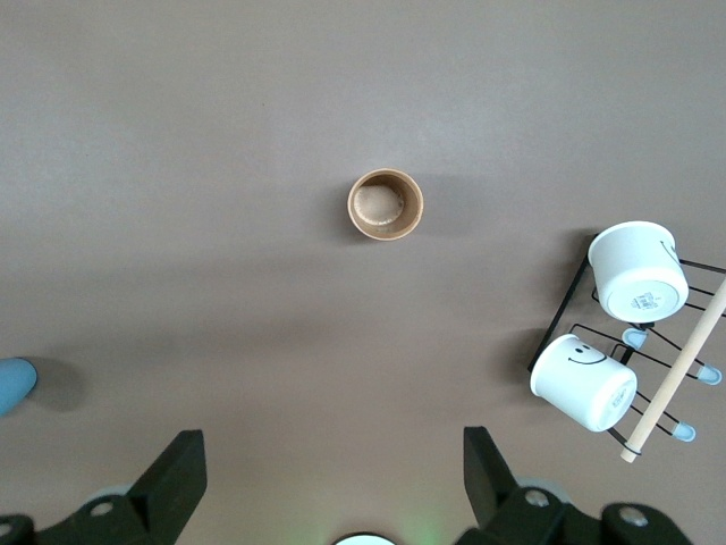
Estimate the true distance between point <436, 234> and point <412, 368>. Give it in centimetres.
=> 20.2 centimetres.
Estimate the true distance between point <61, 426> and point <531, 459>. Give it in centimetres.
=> 73.0 centimetres.
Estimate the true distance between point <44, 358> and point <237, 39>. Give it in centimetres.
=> 53.2 centimetres.
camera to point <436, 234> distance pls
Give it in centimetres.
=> 61.8 centimetres.
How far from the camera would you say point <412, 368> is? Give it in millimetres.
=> 657 millimetres.
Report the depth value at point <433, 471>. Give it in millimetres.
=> 692 millimetres.
